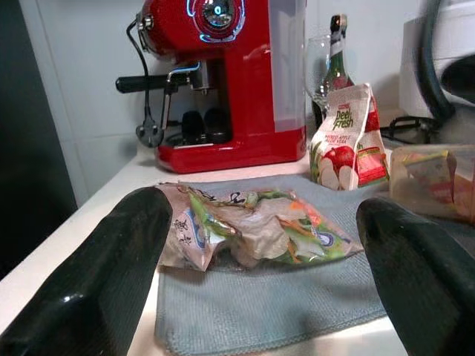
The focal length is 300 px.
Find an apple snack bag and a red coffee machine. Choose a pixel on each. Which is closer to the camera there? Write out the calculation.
Apple snack bag: pixel (346, 150), depth ≈ 33.3 cm
Red coffee machine: pixel (236, 50), depth ≈ 44.5 cm
Comparison: 33.3 < 44.5
Closer to the camera: apple snack bag
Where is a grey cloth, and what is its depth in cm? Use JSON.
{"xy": [223, 311], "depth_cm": 17.1}
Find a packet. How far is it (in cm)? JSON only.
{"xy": [263, 225], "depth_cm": 20.4}
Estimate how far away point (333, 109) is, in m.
0.378
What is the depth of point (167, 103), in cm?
47.8
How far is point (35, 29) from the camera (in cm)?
60.7
